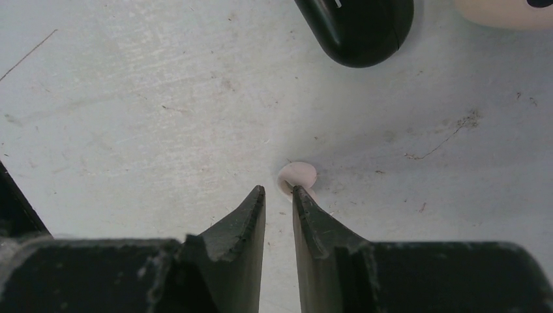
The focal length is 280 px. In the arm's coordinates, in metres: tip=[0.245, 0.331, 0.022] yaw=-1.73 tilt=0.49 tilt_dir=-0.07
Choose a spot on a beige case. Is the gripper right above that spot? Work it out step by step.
Beige case: at (511, 14)
Spot straight below the gripper: (278, 178)
Offset right in the picture ~ 0.092 m
Offset up in the picture ~ 0.083 m
Picture right, in the arm's axes = (cos(yaw), sin(yaw)) = (cos(-1.73), sin(-1.73)) = (-0.159, -0.987)
Picture up, in the arm's axes = (-sin(yaw), cos(yaw)) = (0.987, -0.159)
Move = offset right * picture right + offset up * picture up = 0.092 * (-0.159, -0.987) + 0.083 * (0.987, -0.159) = (0.067, -0.104) m
Goal = tip + move = (0.245, 0.331) + (0.067, -0.104) = (0.312, 0.227) m
Length of the move = sqrt(0.067**2 + (-0.104)**2) = 0.124 m
Lined up (within 0.02 m)? 0.124 >= 0.02, so no
